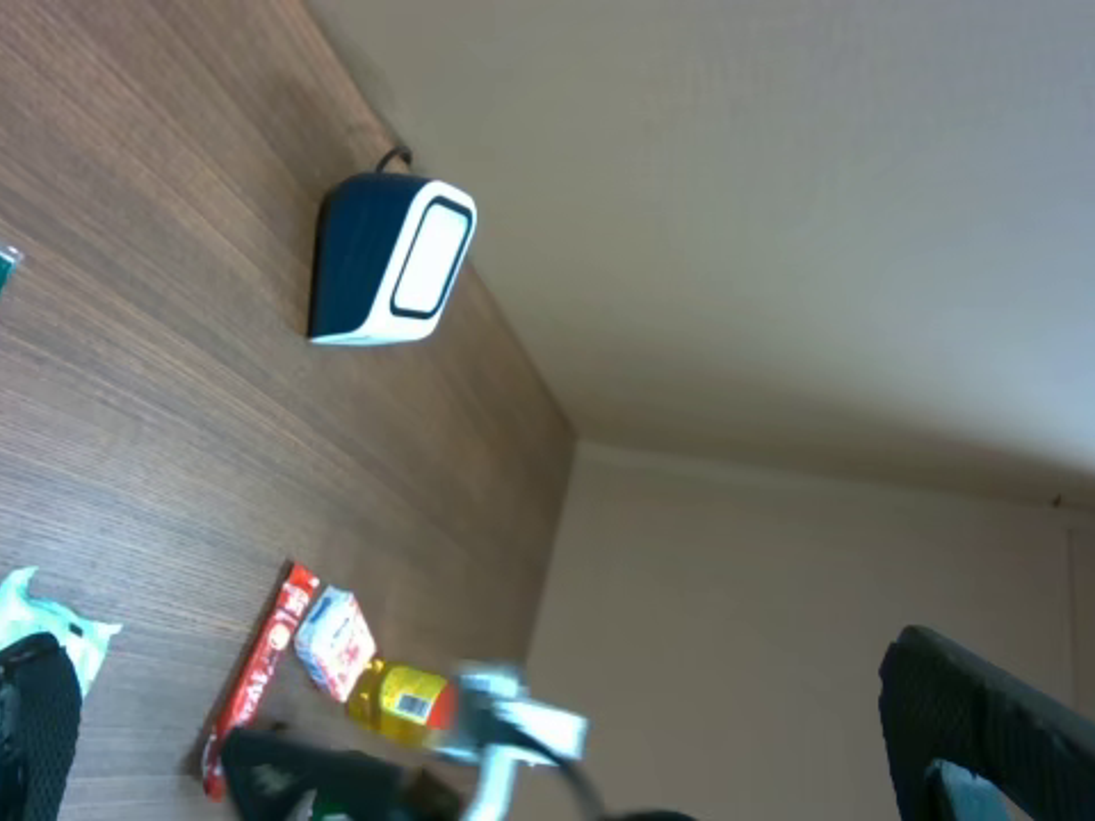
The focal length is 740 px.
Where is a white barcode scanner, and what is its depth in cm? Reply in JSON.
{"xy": [395, 220], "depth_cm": 46.4}
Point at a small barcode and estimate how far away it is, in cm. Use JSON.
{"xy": [416, 705], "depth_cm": 60.7}
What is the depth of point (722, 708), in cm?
96.2
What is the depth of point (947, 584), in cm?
92.4
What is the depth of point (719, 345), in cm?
75.2
